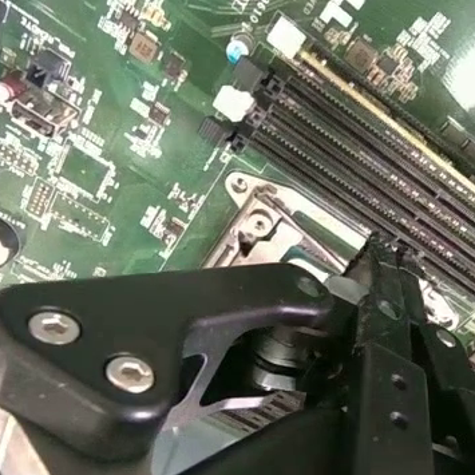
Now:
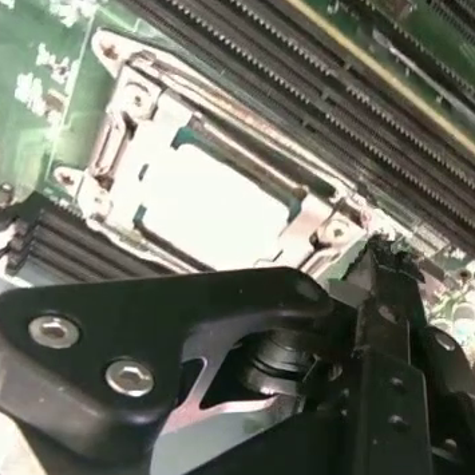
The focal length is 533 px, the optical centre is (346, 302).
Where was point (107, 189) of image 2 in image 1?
hidden
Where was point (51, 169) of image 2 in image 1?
hidden
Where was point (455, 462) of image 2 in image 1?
on the gripper
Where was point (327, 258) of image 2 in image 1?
hidden
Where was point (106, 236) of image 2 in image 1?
hidden
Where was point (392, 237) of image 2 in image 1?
[456, 324]
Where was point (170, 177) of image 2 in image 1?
hidden
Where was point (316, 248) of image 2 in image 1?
hidden
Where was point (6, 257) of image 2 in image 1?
hidden
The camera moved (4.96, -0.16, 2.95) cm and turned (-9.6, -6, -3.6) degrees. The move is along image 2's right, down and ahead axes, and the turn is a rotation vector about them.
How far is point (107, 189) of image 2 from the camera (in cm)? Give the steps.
Same point in image 1: hidden, so can't triangulate
Depth by eye ≈ 17.4 cm
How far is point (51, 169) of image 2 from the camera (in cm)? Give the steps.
Same point in image 1: hidden, so can't triangulate
Depth by eye ≈ 18.0 cm
